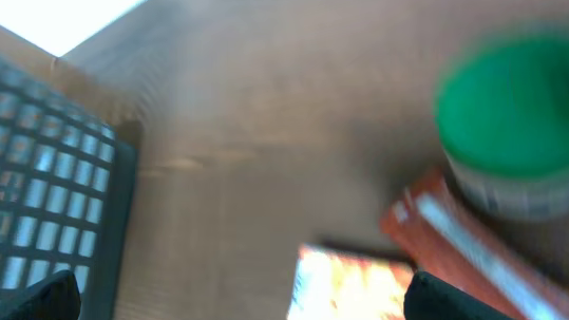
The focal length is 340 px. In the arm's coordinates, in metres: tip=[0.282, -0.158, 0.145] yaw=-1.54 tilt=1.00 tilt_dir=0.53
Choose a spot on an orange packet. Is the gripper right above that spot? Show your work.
Orange packet: at (347, 296)
Going straight down, the gripper lands at: (381, 299)
Offset right in the image ≈ -0.019 m
Offset up in the image ≈ 0.003 m
Image right, in the arm's axes = (cos(yaw), sin(yaw)) = (cos(-1.54), sin(-1.54)) = (0.031, -1.000)
Image up, in the arm's axes = (-sin(yaw), cos(yaw)) = (1.000, 0.031)
Move = offset right · image right + offset up · image up = -0.019 · (0.031, -1.000) + 0.003 · (1.000, 0.031) = (0.002, 0.019) m
New position = tip + move = (0.282, -0.158) + (0.002, 0.019) = (0.284, -0.139) m
Distance to move = √(0.002² + 0.019²) = 0.019 m
Lined up (within 0.02 m)? 0.019 < 0.02, so yes
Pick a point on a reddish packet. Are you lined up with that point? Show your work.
Reddish packet: at (442, 239)
Going straight down, the gripper lands at: (381, 299)
Offset right in the image ≈ 0.038 m
Offset up in the image ≈ 0.033 m
Image right, in the arm's axes = (cos(yaw), sin(yaw)) = (cos(-1.54), sin(-1.54)) = (0.031, -1.000)
Image up, in the arm's axes = (-sin(yaw), cos(yaw)) = (1.000, 0.031)
Move = offset right · image right + offset up · image up = 0.038 · (0.031, -1.000) + 0.033 · (1.000, 0.031) = (0.034, -0.037) m
New position = tip + move = (0.282, -0.158) + (0.034, -0.037) = (0.316, -0.195) m
Distance to move = √(0.034² + (-0.037)²) = 0.050 m
Lined up (within 0.02 m)? 0.050 ≥ 0.02, so no
